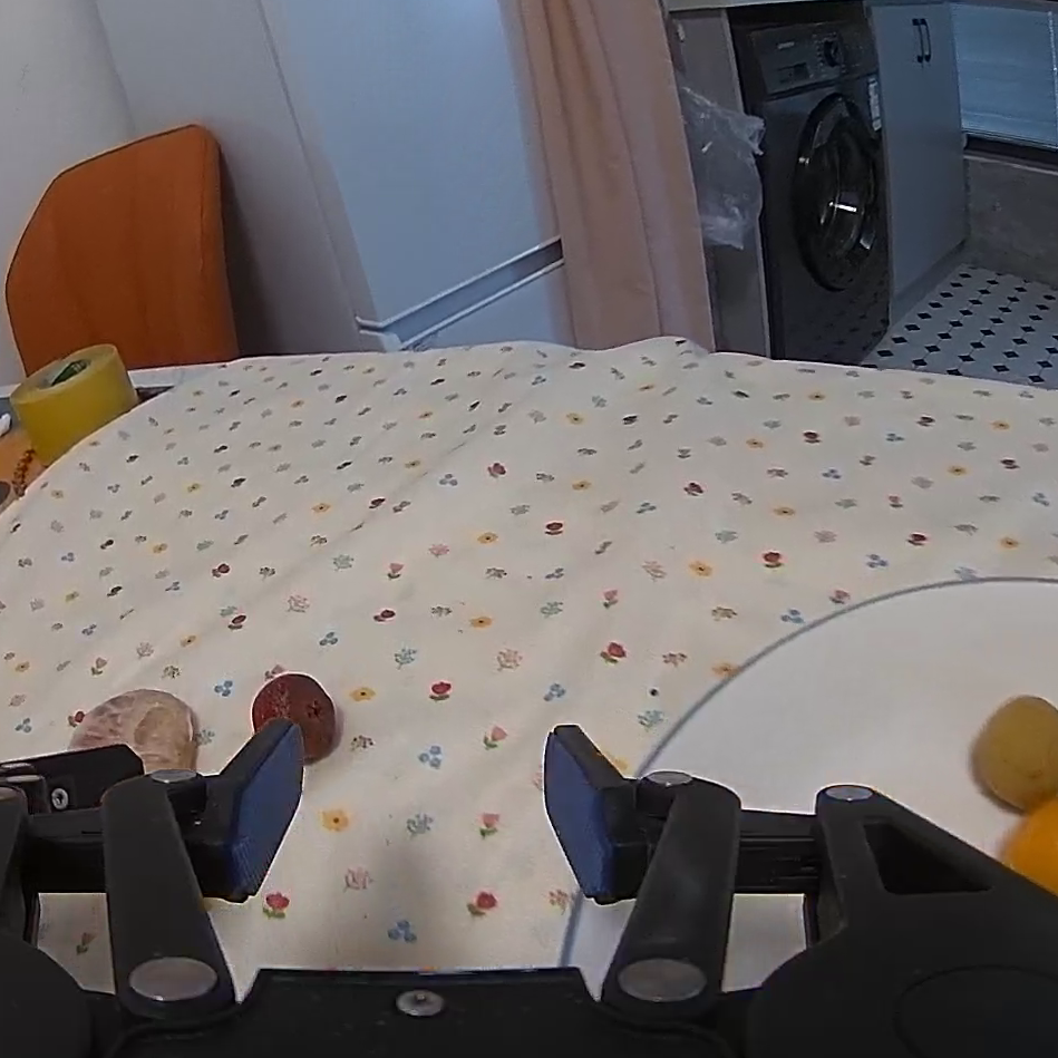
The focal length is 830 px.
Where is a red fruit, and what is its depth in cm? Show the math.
Position in the image: (293, 698)
Edge pixels: (259, 689), (337, 738)
Span in pixels = √((337 − 259)² + (738 − 689)²) = 92 px
True span ≈ 2.8 cm
Distance from the camera = focal length × true span ÷ span in pixels = 830 × 2.8 ÷ 92 = 25.3 cm
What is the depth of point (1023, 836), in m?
0.142
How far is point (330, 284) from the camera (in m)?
0.996
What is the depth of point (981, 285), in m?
1.976
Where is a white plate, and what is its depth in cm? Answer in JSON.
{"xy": [882, 698], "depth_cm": 18.3}
